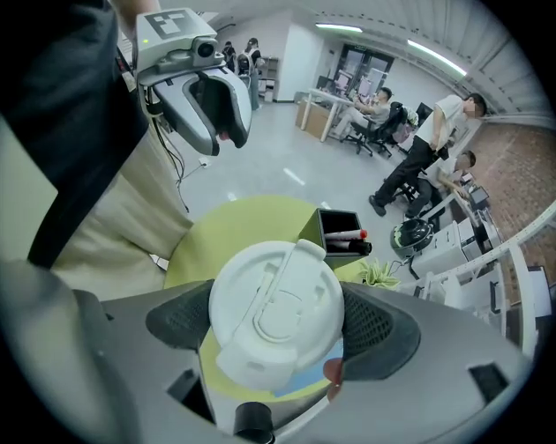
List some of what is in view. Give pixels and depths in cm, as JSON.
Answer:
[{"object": "lid", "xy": [275, 306], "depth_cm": 6.2}]

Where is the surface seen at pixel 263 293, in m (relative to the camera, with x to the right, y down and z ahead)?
(-0.007, 0.037, 0.064)

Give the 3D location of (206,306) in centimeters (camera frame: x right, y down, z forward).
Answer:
(-4.0, 4.8, 6.4)

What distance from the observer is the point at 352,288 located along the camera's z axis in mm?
69

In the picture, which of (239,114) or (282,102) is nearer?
(239,114)

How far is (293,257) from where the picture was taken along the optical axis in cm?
7.5

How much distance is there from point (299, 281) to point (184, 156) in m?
2.109

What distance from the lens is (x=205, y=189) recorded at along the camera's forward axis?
123.1 cm

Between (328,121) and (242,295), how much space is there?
2469 mm

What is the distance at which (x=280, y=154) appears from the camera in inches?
66.00

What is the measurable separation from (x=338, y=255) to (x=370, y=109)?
266.4cm

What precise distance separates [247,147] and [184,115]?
1888 millimetres

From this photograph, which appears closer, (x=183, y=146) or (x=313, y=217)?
(x=313, y=217)

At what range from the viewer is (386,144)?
265.2 centimetres

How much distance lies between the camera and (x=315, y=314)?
2.46 inches

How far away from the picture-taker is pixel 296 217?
36.2 centimetres

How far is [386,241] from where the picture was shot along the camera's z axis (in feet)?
3.889

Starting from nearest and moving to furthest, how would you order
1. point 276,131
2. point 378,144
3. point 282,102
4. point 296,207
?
point 296,207, point 276,131, point 378,144, point 282,102
